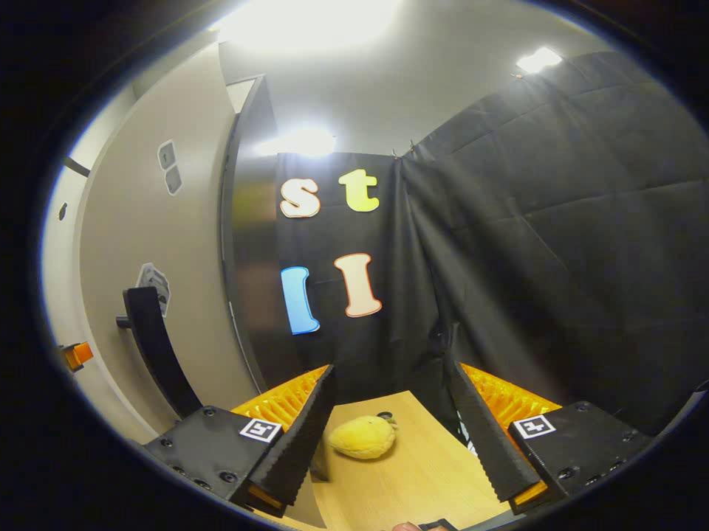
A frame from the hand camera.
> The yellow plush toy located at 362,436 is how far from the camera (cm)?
Maybe 45.0 cm.
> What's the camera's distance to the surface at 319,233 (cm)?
I'd estimate 102.7 cm.
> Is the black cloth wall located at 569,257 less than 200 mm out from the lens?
nope
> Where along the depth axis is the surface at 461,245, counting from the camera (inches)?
Estimated at 32.3 in.
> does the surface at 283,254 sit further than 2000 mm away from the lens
nope
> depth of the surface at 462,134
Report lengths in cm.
It's about 75.1 cm away.
